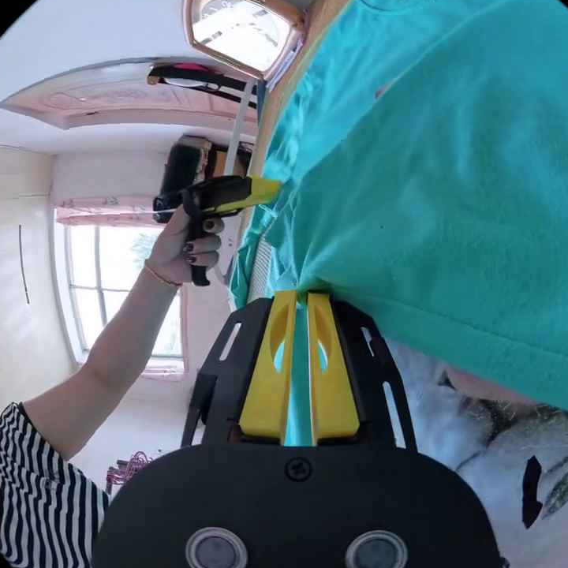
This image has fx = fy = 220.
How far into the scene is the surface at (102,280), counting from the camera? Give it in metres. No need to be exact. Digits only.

2.6

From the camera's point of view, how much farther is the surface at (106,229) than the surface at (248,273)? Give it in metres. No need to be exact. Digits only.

1.9

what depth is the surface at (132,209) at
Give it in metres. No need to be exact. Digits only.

2.4

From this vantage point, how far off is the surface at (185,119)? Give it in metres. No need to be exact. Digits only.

1.4

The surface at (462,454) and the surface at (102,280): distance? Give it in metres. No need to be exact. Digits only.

3.8

